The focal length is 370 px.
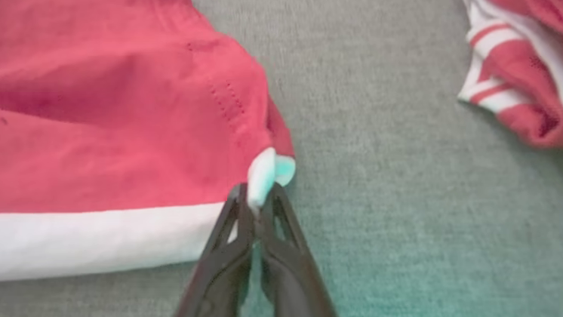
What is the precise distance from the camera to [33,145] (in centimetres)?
11.3

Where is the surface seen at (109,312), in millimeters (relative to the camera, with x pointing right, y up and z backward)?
(-47, -42, -98)

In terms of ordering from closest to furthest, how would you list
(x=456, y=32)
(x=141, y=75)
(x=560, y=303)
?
1. (x=560, y=303)
2. (x=141, y=75)
3. (x=456, y=32)

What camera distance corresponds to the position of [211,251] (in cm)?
7.8

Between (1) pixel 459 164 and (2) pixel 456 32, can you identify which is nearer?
(1) pixel 459 164

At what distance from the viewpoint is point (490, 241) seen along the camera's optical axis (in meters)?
0.108

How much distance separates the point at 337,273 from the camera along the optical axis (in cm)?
10.4

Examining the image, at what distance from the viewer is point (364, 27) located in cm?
16.6

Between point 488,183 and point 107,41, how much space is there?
139 millimetres

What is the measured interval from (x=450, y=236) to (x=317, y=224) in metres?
0.038

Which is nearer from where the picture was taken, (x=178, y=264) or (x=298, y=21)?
(x=178, y=264)

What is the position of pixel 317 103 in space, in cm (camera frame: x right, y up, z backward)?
(1.3, 2.0, -13.9)

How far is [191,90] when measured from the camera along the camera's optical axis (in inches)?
4.56

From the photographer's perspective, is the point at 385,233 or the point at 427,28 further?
the point at 427,28

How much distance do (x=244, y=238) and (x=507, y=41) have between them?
11.4 centimetres

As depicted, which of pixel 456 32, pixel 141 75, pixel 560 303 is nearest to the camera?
pixel 560 303

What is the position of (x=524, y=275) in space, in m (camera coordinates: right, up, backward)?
(0.065, -0.032, -0.103)

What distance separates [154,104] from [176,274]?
55 millimetres

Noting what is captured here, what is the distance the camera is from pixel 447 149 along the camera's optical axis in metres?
0.126

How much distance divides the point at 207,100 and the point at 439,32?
0.352ft

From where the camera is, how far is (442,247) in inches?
4.23

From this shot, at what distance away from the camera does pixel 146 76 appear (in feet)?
0.395

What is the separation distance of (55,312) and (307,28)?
0.470ft
